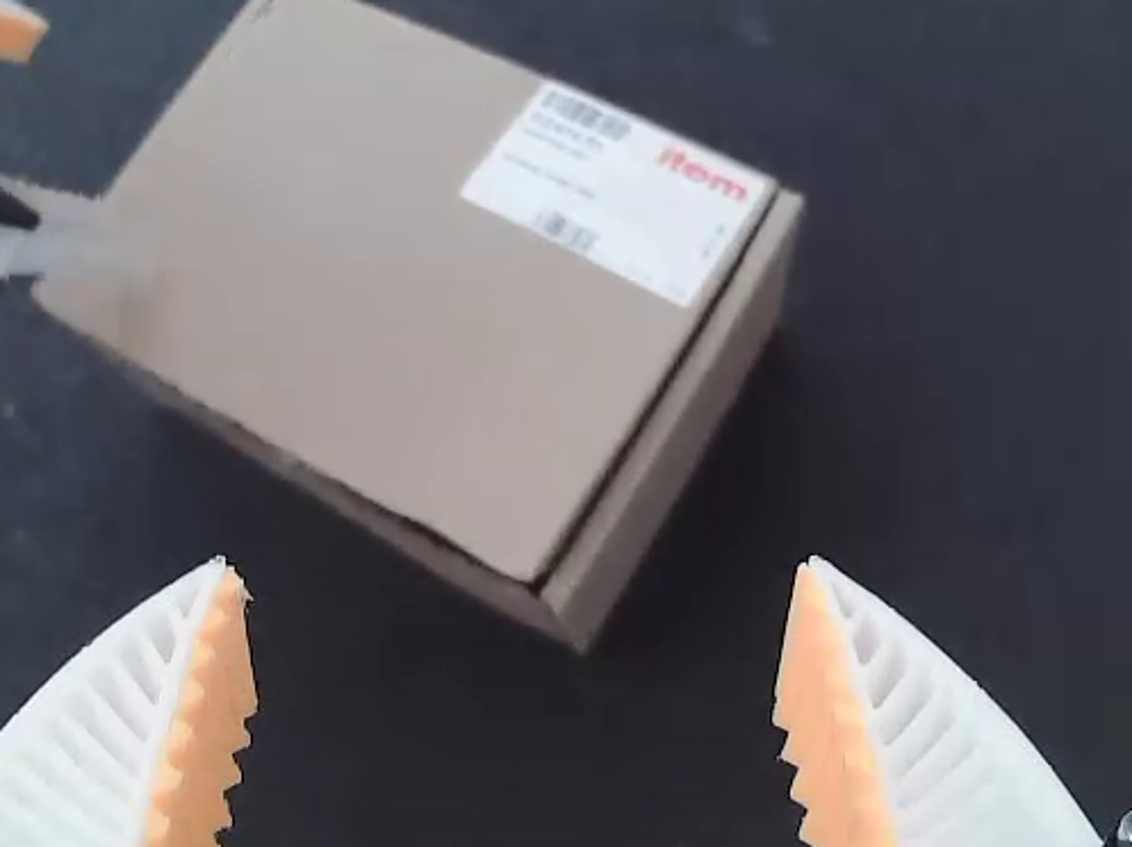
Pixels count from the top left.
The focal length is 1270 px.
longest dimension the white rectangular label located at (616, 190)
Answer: ~6.8 cm
